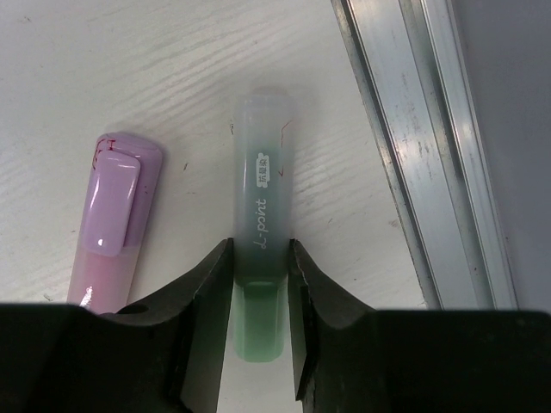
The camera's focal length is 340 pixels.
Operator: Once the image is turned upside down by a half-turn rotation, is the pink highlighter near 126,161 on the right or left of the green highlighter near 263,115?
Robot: right
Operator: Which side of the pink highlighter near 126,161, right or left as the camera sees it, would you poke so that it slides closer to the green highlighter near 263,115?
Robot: left
